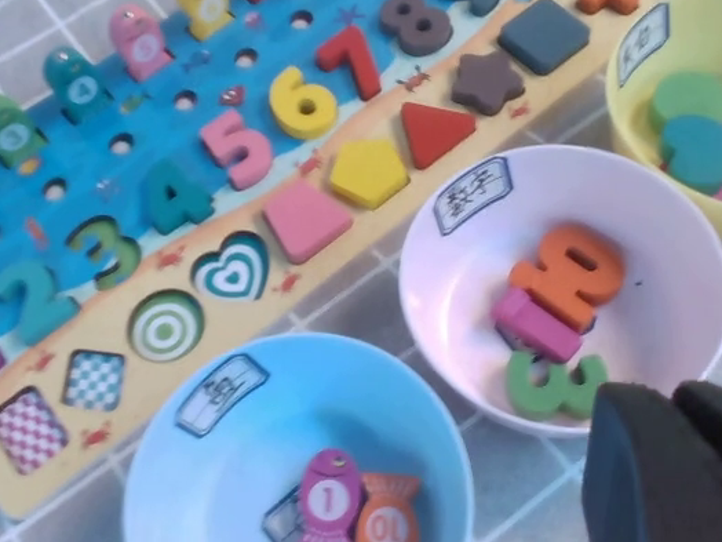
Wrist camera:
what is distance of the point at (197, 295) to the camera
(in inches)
Around 14.5 in
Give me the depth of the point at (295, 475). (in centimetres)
Around 33.4 cm
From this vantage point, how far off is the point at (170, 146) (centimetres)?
Around 40.9 cm
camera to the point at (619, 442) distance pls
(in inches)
Around 4.0 in
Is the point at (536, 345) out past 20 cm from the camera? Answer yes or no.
Yes
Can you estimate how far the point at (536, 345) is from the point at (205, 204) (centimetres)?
Around 15.8 cm
